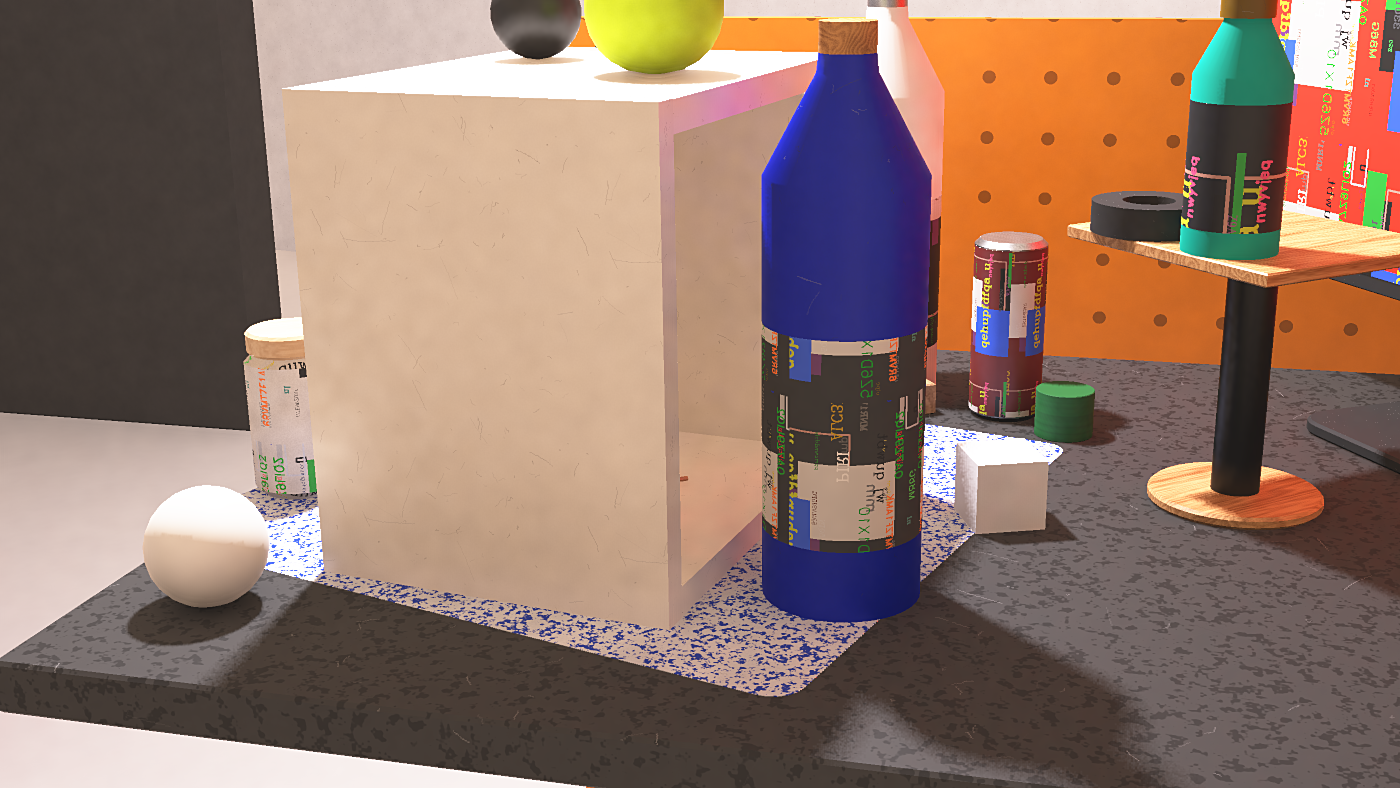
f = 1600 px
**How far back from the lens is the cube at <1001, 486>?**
966 millimetres.

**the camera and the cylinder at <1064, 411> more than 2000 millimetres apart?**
No.

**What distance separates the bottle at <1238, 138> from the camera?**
885 millimetres.

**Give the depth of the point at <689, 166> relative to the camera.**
1059 millimetres.

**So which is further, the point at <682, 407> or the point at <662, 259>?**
The point at <682, 407>.

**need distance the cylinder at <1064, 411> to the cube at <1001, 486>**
185 millimetres.

